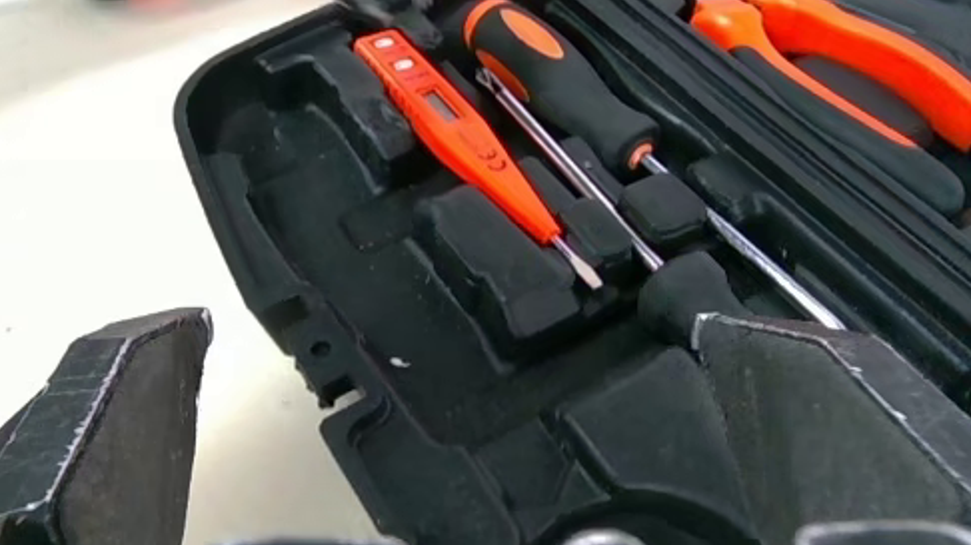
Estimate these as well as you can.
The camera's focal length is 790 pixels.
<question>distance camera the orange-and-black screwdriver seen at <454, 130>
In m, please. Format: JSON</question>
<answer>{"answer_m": 0.234}</answer>
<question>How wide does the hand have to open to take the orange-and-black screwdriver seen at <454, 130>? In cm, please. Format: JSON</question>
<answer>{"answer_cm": 1.5}</answer>
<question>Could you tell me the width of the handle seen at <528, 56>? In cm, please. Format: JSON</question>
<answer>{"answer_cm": 2.2}</answer>
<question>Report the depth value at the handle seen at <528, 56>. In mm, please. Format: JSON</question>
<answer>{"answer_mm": 250}</answer>
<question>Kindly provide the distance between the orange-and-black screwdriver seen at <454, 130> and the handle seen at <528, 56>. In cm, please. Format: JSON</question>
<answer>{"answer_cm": 4.0}</answer>
